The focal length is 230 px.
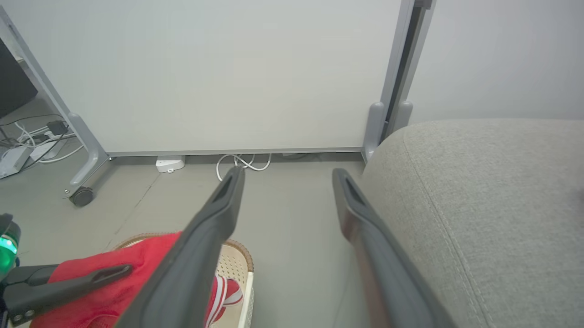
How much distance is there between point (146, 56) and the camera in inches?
22.25

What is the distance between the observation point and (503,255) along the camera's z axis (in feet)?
0.59

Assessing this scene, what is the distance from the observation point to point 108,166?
84.5 cm

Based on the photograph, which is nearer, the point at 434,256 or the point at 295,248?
the point at 434,256

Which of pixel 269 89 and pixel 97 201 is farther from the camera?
pixel 97 201

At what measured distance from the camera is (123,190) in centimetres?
74.8

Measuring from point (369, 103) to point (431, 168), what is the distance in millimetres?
402

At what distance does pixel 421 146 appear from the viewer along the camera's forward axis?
316mm

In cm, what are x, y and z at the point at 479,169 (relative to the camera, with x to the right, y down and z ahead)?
(22.2, 0.9, 25.2)

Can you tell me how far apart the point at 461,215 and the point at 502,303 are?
3.23 inches

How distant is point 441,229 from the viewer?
0.22 m

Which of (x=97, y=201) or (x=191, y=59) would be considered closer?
(x=191, y=59)

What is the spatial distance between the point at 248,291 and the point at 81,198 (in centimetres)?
70.9

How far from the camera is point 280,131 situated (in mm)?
708

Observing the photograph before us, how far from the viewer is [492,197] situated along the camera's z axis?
0.729 feet

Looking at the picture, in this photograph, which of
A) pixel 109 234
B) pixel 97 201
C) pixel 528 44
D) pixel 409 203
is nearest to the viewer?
pixel 409 203

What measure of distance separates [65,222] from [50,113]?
3.313 ft

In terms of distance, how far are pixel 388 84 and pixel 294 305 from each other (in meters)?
0.59

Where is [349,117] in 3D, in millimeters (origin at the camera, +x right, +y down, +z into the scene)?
(178, -134, 668)

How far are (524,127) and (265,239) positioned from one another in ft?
1.85

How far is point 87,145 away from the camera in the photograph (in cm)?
74.3

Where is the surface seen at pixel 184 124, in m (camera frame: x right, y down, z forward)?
(-0.333, -0.121, 0.700)

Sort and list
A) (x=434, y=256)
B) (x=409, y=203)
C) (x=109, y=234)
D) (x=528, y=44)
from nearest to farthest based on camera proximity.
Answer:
(x=434, y=256), (x=409, y=203), (x=528, y=44), (x=109, y=234)
